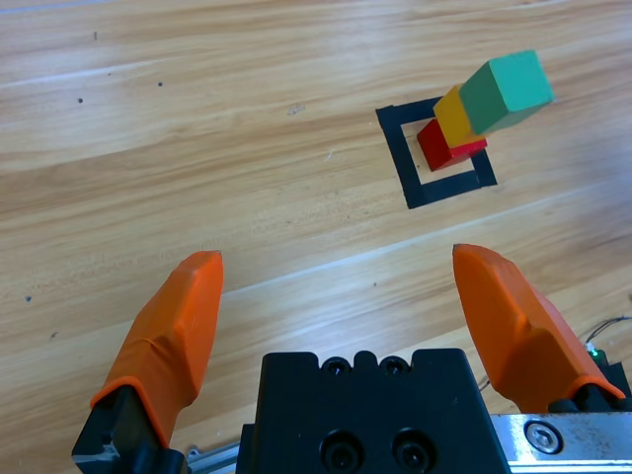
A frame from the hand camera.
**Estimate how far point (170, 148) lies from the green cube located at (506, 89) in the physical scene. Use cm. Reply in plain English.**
The Euclidean distance from the green cube located at (506, 89) to point (170, 148) measures 26.6 cm.

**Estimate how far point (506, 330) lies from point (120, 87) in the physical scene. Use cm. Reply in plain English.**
The Euclidean distance from point (120, 87) to point (506, 330) measures 35.6 cm.

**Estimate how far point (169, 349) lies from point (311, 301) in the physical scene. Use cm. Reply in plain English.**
The Euclidean distance from point (311, 301) to point (169, 349) measures 24.4 cm.

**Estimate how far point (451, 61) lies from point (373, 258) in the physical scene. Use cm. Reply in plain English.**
The Euclidean distance from point (373, 258) to point (451, 61) measures 22.7 cm.

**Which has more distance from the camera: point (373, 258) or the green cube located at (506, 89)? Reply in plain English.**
In terms of distance to the camera, between the green cube located at (506, 89) and point (373, 258) the larger belongs to point (373, 258).

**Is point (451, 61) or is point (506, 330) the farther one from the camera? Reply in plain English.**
Of point (451, 61) and point (506, 330), the more distant from the viewpoint is point (451, 61).

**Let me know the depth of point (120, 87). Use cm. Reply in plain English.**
As far as I can tell, point (120, 87) is 33.5 cm from the camera.

